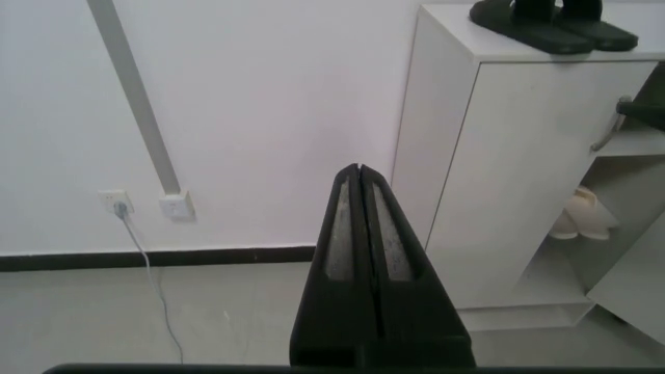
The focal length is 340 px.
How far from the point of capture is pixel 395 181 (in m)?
0.818

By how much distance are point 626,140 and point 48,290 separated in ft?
4.800

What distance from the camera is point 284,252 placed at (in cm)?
102.7

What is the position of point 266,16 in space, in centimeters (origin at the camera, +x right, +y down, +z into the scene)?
(-11.4, -31.6, 61.2)

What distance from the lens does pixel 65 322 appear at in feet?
3.056

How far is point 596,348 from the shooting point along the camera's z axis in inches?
35.63

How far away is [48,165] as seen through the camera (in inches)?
31.31

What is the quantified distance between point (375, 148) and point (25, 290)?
3.544 feet

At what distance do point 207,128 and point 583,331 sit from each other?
111.4 centimetres

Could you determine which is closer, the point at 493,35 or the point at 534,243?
the point at 493,35

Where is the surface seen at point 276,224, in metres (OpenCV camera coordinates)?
(-0.150, 0.093, 0.961)

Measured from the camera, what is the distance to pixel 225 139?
76.9 centimetres

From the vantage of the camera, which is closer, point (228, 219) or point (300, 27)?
point (300, 27)

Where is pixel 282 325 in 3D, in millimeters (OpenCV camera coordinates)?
(-131, 364, 927)

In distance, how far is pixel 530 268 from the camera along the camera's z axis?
2.960 ft

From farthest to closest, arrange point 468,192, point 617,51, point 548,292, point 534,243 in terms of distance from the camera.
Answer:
point 548,292 > point 534,243 > point 468,192 > point 617,51

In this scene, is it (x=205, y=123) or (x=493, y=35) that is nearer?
(x=493, y=35)

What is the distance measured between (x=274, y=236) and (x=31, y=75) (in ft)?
2.095

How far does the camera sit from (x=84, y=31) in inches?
24.09

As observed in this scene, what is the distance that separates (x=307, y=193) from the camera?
89.1 cm

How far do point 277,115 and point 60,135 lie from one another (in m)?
0.479

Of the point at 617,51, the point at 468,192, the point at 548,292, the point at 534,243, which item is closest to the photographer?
the point at 617,51

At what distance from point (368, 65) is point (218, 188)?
1.538 ft
